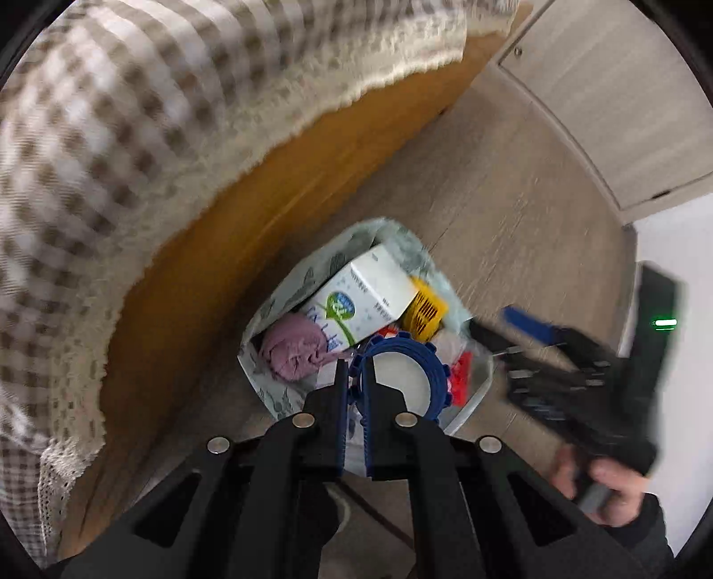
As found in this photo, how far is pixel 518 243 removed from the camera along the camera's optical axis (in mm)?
625

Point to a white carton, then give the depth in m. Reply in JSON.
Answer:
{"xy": [370, 289], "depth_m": 0.287}

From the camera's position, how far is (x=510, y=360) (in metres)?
0.17

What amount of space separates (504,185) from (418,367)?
0.72 metres

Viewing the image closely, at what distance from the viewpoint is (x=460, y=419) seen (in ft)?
1.10

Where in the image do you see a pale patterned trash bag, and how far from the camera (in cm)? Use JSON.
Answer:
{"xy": [267, 311], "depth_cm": 25.9}

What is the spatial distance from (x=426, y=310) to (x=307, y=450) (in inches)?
11.22

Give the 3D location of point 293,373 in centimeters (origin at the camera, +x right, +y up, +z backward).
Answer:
(-6.9, -8.5, -30.2)

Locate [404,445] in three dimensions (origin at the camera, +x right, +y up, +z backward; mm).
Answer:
(15, -44, -74)

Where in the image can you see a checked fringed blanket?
[111,111]

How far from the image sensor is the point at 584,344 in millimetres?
162

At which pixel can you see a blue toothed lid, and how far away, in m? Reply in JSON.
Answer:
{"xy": [427, 370], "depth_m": 0.140}

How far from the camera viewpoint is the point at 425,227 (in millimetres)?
572

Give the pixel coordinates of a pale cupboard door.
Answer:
(601, 88)

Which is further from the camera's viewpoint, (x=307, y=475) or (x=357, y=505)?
(x=357, y=505)

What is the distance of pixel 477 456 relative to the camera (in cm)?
6.5

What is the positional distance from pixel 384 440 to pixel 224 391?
0.48m

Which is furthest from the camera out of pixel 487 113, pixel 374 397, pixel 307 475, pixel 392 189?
pixel 487 113

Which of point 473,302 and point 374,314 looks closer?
point 374,314

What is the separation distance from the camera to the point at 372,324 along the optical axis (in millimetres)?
301

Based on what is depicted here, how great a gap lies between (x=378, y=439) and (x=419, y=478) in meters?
0.02

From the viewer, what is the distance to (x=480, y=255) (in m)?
0.59
